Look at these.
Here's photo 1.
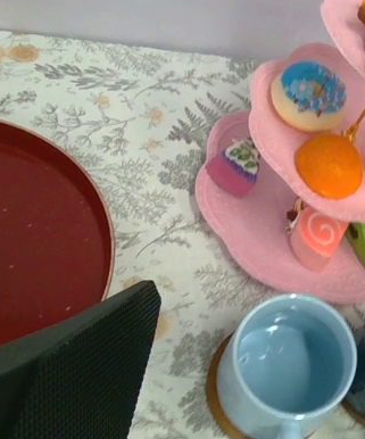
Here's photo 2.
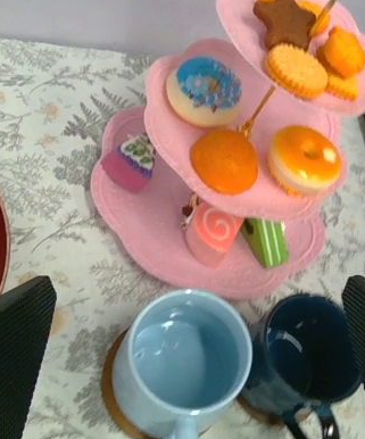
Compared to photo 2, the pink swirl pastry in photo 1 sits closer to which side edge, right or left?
Right
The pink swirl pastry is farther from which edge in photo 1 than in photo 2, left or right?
Left
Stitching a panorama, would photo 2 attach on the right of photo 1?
Yes
